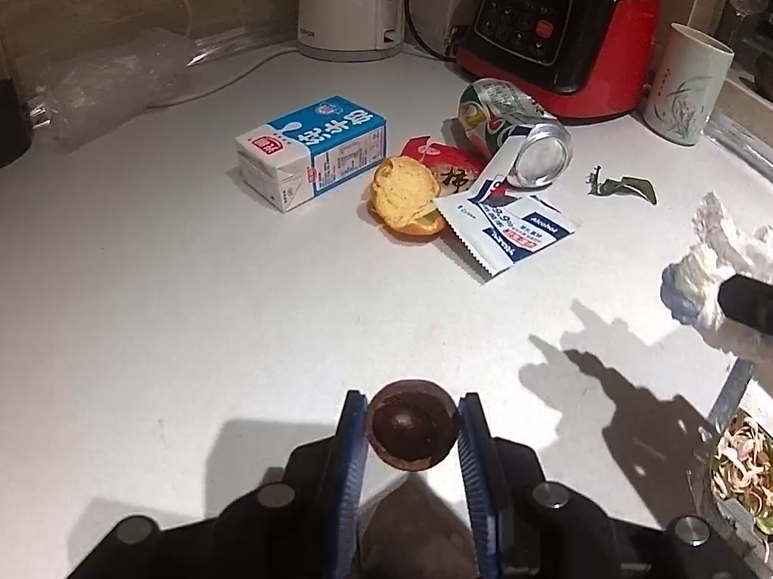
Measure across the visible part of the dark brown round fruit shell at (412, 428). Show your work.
True span ≈ 2.5 cm
Opposite edges: (412, 379), (412, 472)
Apparent span = 472 - 379 = 93 px
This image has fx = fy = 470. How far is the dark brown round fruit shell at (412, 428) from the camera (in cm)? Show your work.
Distance from the camera = focal length × true span / apparent span = 470 × 2.5 / 93 = 12.6 cm
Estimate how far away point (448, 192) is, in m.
0.362
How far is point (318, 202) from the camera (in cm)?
34.5
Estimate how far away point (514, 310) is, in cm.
29.1
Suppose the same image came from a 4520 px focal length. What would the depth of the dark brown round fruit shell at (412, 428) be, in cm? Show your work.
Distance from the camera = focal length × true span / apparent span = 4520 × 2.5 / 93 = 121.5 cm
